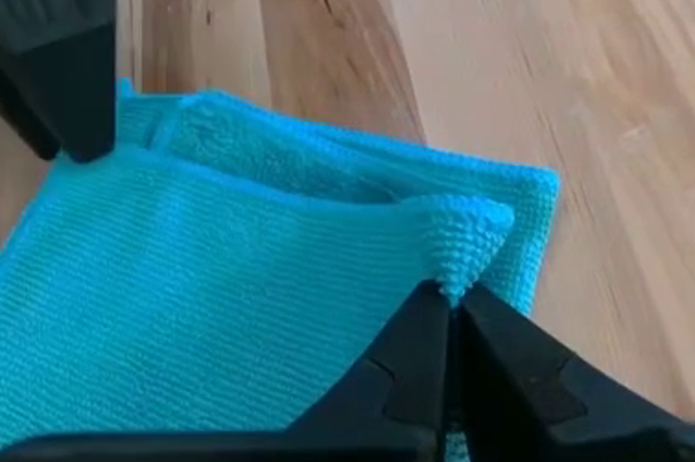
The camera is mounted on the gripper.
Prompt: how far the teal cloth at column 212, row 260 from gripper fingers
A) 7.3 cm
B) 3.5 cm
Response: A)

